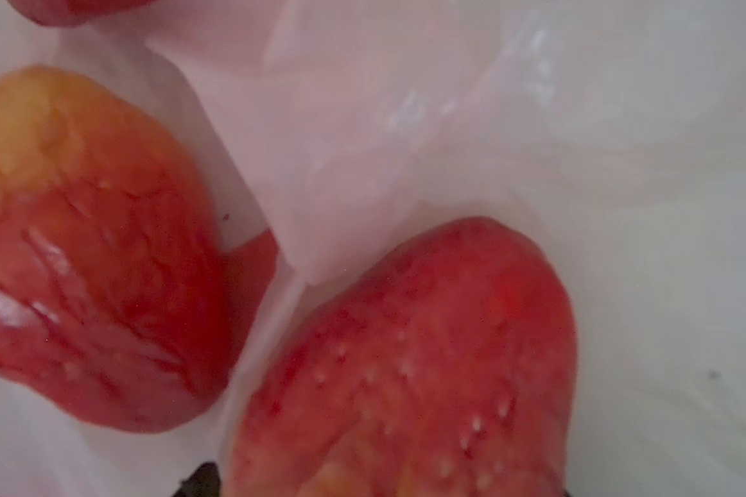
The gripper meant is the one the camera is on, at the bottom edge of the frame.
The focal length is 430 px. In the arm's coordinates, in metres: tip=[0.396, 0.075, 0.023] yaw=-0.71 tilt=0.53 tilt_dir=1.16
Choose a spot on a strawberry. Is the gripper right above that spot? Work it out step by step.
Strawberry: at (392, 487)
Going straight down, the gripper lands at: (362, 484)
Error right in the picture ≈ 0.010 m
Error up in the picture ≈ 0.015 m
Picture right, in the arm's axes = (cos(yaw), sin(yaw)) = (cos(-0.71), sin(-0.71)) = (0.758, -0.652)
Picture up, in the arm's axes = (-sin(yaw), cos(yaw)) = (0.652, 0.758)
Move = error right · picture right + error up · picture up = 0.010 · (0.758, -0.652) + 0.015 · (0.652, 0.758) = (0.017, 0.005) m
Target = tip + move = (0.396, 0.075) + (0.017, 0.005) = (0.413, 0.080) m
Length of the move = √(0.017² + 0.005²) = 0.018 m
Lined up (within 0.02 m)? 0.018 < 0.02, so yes
